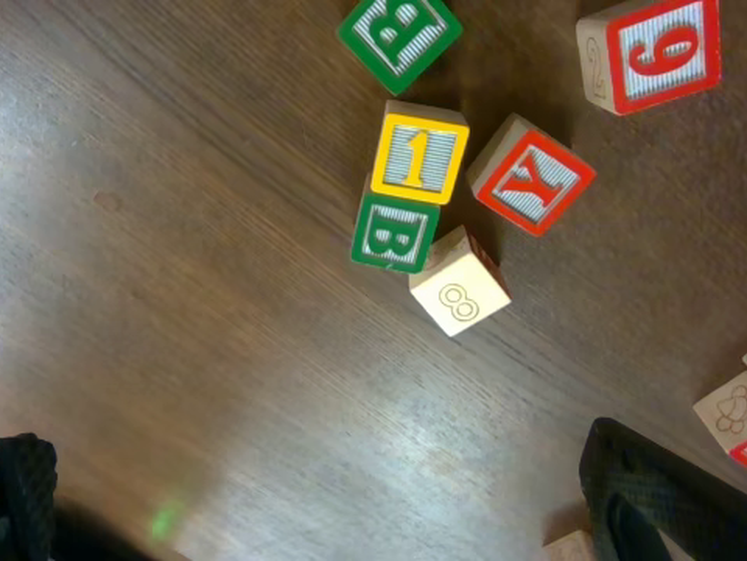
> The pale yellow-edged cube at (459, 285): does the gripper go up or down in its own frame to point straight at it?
down
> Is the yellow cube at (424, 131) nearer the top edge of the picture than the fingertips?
yes
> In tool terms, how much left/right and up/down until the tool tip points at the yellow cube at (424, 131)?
right: 0.044 m, then up: 0.041 m
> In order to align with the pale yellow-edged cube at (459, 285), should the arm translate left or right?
right
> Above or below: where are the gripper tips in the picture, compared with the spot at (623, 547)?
above
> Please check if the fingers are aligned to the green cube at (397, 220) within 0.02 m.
no
